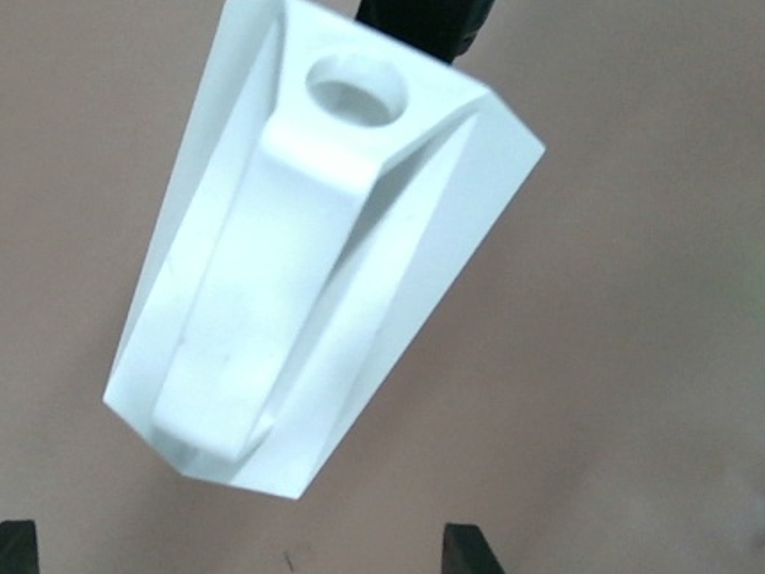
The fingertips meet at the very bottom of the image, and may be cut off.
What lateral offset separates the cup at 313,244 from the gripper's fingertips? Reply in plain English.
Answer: Just about 1.9 cm to the right.
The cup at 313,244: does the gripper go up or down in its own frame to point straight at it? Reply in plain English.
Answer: Move up.
